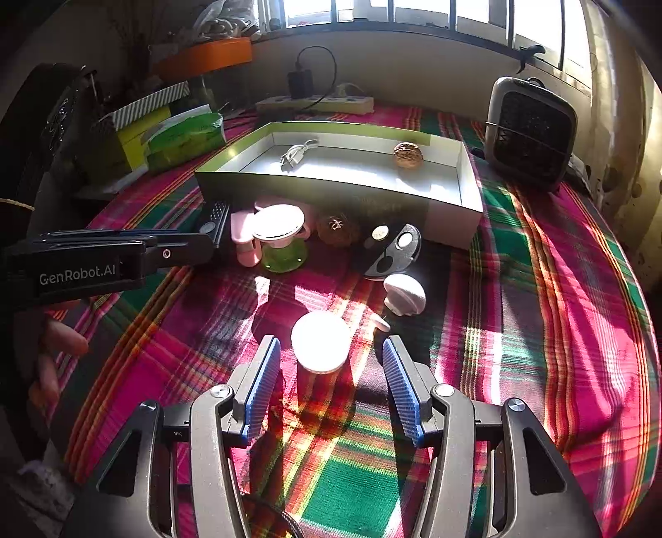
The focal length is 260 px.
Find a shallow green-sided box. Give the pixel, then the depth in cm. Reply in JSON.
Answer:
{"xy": [314, 188], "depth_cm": 17.3}

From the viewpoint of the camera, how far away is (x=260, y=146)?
0.923 ft

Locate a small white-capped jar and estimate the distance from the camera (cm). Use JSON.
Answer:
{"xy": [320, 343], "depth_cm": 11.6}

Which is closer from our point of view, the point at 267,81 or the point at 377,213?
the point at 377,213

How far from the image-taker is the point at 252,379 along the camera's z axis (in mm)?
85

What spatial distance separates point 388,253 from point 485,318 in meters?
0.073

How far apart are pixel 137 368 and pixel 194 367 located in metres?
0.047

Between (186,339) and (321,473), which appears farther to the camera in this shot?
(186,339)

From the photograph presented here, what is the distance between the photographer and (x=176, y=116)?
0.914 feet

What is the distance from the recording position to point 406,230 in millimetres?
146

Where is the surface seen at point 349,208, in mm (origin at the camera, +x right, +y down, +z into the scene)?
(14, -49, 176)

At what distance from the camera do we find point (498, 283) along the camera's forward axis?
14.8 centimetres

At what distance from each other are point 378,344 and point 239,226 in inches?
4.59

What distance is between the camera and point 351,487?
0.083m

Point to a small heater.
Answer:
(529, 132)

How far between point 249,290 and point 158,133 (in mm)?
331

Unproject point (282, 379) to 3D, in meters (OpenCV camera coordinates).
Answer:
(-0.024, 0.051, 0.119)

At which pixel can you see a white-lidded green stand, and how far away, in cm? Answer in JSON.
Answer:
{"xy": [279, 238], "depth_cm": 14.0}

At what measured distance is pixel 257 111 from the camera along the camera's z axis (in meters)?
0.474

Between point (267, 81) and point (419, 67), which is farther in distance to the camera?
point (267, 81)

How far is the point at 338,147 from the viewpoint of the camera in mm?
285

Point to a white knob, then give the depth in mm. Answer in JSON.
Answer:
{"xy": [404, 294], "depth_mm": 123}

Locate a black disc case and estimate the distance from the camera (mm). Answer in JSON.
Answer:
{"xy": [391, 252], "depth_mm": 145}
